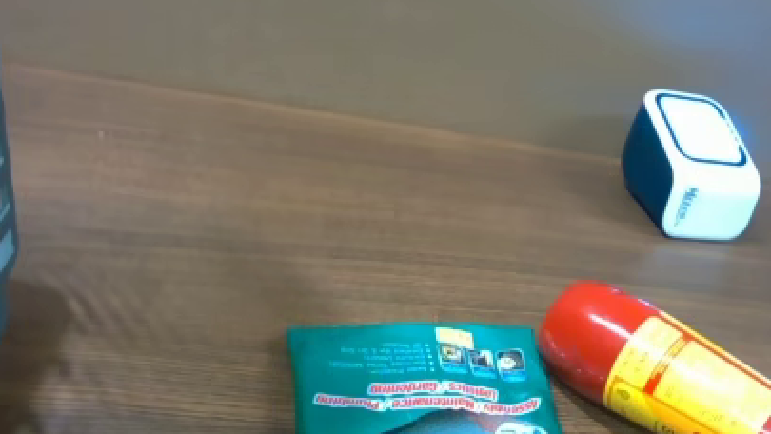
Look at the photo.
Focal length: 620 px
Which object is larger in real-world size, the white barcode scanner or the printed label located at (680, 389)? white barcode scanner
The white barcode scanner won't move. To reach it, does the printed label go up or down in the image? up
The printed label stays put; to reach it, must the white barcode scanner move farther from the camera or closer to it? closer
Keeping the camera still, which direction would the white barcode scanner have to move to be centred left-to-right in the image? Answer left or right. left
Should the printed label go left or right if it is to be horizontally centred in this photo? left
